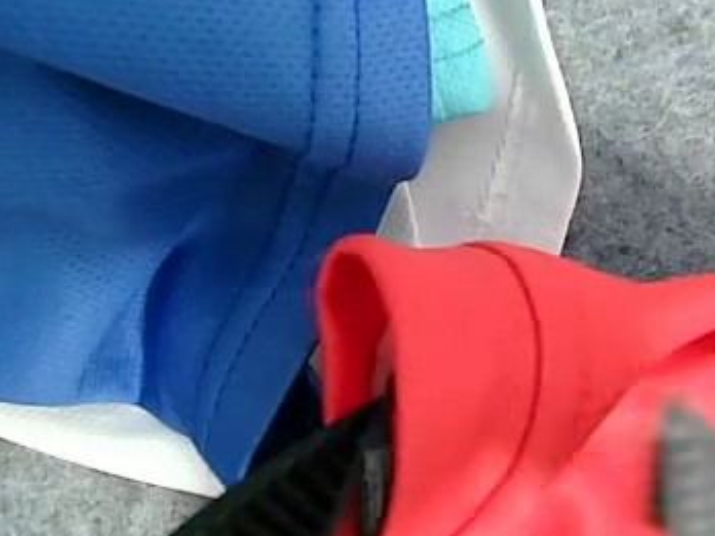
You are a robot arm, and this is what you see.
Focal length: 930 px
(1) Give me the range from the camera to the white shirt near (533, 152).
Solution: 16.3cm
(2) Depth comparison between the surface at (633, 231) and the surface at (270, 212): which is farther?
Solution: the surface at (633, 231)
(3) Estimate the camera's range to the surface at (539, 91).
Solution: 16.1cm
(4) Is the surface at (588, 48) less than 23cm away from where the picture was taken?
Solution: yes
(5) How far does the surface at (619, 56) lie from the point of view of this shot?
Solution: 16.9cm
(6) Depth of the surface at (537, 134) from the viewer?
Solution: 16.2cm
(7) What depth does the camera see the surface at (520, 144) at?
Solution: 16.3cm
